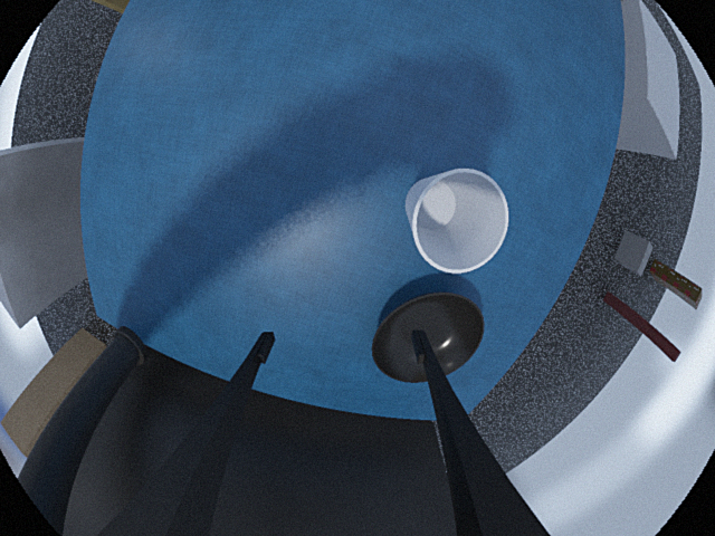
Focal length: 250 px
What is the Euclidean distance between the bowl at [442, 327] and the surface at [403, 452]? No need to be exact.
About 38 centimetres
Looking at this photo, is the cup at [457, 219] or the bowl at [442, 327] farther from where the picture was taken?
The bowl
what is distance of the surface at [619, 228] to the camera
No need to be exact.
About 118 centimetres
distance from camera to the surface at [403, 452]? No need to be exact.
About 47 centimetres
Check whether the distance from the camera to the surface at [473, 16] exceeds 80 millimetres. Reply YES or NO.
YES
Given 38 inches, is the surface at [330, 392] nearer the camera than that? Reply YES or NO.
YES
